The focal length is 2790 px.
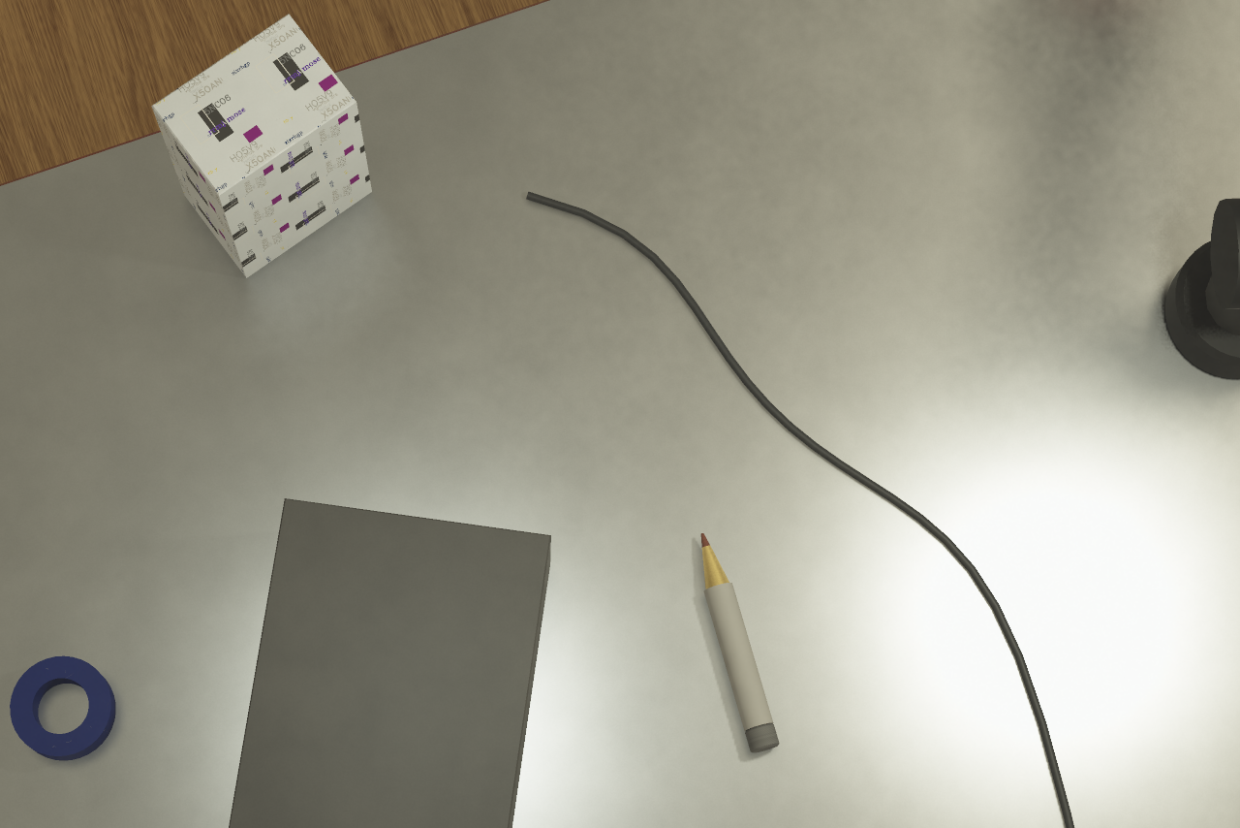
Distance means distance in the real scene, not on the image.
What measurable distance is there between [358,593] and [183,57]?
1.151 m

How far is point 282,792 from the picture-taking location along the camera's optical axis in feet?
4.983

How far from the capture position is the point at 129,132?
2.564 metres

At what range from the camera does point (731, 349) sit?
1.675 meters

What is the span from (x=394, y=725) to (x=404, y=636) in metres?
0.050

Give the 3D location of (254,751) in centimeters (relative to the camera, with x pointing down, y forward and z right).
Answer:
(18.4, 152.4, -20.0)

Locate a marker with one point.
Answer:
(737, 654)

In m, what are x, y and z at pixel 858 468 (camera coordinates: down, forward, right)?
(0.033, 1.659, 0.142)

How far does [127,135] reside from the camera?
2.563 m

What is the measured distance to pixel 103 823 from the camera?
1.594m

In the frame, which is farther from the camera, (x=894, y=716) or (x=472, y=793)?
(x=894, y=716)

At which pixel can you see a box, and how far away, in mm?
(265,144), 1538 mm

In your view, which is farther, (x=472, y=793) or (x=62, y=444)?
(x=62, y=444)

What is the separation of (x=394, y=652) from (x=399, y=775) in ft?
0.223

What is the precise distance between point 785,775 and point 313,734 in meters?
0.278

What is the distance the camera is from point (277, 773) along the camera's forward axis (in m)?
1.521

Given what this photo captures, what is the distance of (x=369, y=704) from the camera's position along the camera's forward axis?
60.33 inches

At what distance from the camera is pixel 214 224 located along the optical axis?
1.643 meters

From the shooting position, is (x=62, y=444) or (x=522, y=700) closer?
(x=522, y=700)
